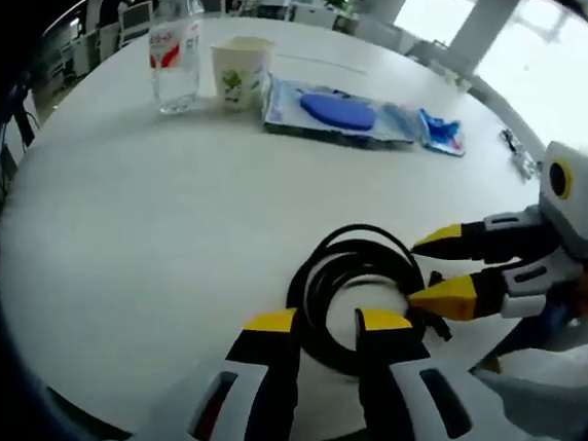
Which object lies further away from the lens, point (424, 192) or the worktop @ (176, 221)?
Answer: It's point (424, 192).
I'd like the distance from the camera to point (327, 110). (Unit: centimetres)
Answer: 25 cm or so.
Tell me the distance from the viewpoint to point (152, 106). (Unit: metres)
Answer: About 0.22 m.
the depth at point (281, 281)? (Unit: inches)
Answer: Depth: 6 in.
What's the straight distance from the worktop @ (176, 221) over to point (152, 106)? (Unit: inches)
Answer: approx 8 in
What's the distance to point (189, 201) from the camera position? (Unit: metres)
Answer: Roughly 0.16 m from the viewpoint.
